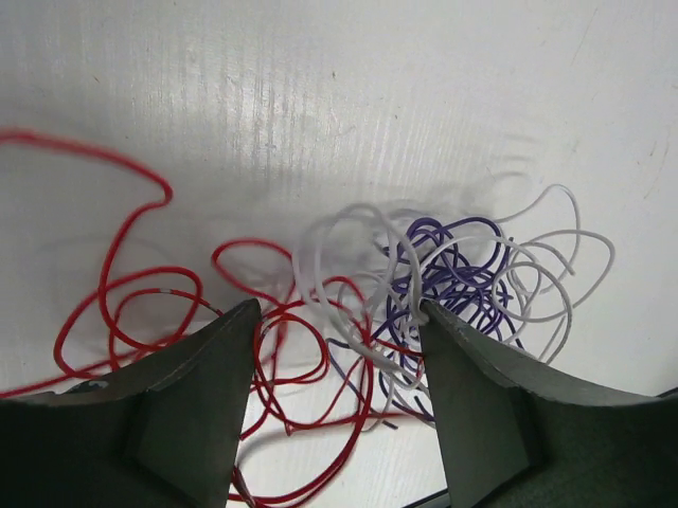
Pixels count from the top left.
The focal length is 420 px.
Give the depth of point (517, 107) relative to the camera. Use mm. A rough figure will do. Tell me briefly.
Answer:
Point (517, 107) sits 174 mm from the camera.
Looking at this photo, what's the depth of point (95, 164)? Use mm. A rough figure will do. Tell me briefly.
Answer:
Point (95, 164) has a depth from the camera of 110 mm.
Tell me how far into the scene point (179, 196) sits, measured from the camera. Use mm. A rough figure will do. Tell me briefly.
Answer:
The range from the camera to point (179, 196) is 124 mm.
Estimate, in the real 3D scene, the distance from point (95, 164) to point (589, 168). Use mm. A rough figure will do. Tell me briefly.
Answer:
Measured point to point, point (95, 164) and point (589, 168) are 221 mm apart.
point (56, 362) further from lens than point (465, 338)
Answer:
Yes.
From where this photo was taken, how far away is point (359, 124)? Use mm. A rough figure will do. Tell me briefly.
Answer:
Along the camera's viewing axis, point (359, 124) is 143 mm out.
